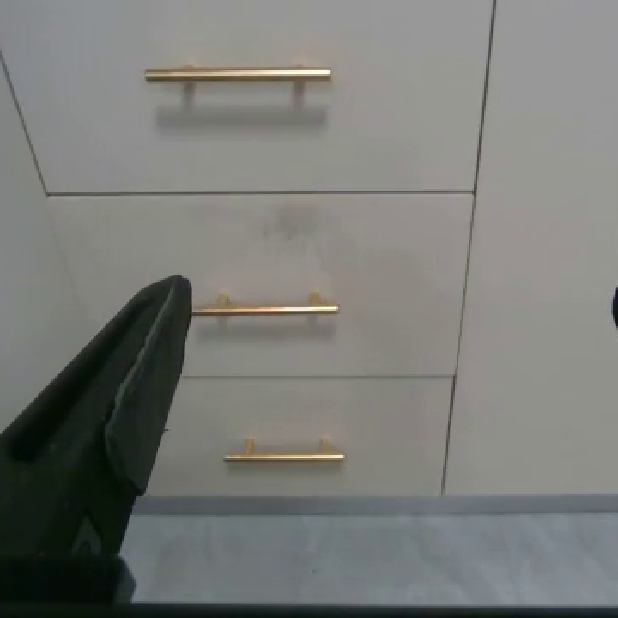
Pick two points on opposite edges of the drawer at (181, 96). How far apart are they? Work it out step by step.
True size ≈ 41.0 cm
Edge pixels: (18, 96), (481, 96)
Size in pixels = 481 − 18 = 463 px
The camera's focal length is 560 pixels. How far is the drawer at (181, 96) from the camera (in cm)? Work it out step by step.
Depth = focal length × true size ÷ size in pixels = 560 × 41.0 ÷ 463 = 49.6 cm
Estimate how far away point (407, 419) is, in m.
0.751
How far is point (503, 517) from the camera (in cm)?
81.3
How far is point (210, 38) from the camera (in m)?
0.468
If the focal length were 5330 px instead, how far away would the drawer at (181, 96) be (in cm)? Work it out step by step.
Depth = focal length × true size ÷ size in pixels = 5330 × 41.0 ÷ 463 = 472.0 cm
